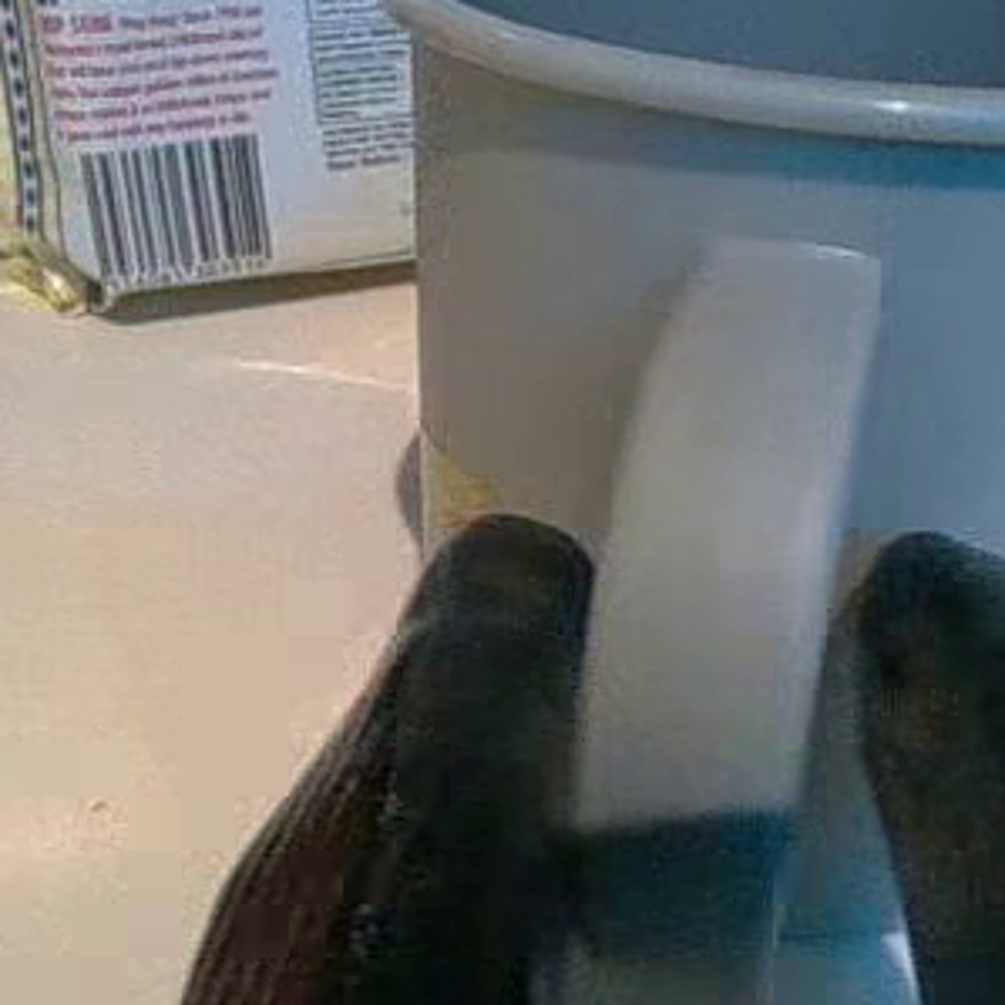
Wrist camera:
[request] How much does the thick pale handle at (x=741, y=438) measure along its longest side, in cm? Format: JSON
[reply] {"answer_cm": 4.6}
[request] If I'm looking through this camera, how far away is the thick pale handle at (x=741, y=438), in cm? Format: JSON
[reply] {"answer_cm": 7.7}
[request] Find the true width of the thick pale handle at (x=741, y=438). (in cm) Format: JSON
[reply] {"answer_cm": 1.2}
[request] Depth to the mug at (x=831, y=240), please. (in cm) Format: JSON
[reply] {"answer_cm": 9.2}
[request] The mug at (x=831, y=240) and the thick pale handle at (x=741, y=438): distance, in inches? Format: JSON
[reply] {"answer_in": 0.9}
